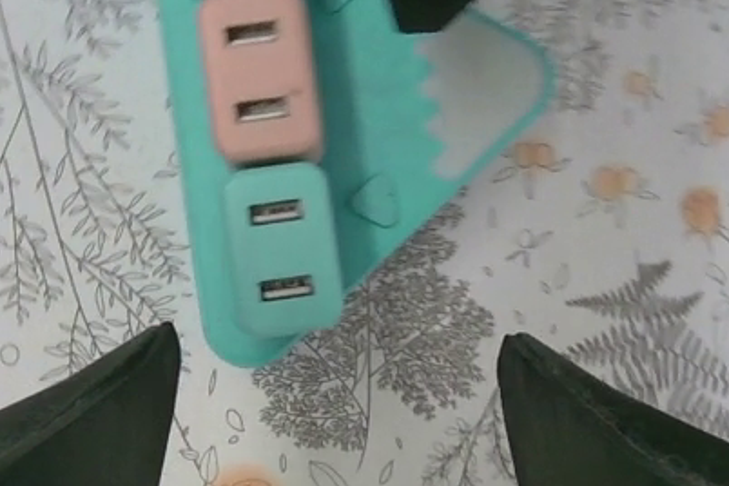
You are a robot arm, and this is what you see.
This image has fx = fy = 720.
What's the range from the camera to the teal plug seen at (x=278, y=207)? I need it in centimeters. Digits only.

17.0

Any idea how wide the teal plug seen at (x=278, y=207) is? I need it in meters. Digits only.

0.025

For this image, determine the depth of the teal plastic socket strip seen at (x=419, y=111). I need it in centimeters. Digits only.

21.8

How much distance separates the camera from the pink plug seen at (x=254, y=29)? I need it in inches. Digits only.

6.6

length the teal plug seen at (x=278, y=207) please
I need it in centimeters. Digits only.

4.1

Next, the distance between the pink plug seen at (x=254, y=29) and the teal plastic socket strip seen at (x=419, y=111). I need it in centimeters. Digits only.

6.7

